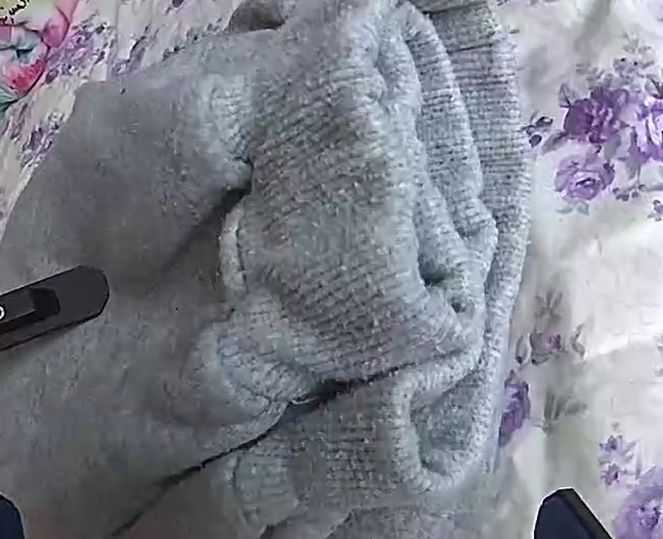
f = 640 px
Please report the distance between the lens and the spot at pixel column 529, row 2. ~204 millimeters
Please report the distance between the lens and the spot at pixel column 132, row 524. ~143 millimeters
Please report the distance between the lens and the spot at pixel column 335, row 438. ~119 millimeters
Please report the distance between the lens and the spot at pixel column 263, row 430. ~127 millimeters
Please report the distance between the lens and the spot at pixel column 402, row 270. ~111 millimeters
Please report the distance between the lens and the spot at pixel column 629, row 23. ~176 millimeters
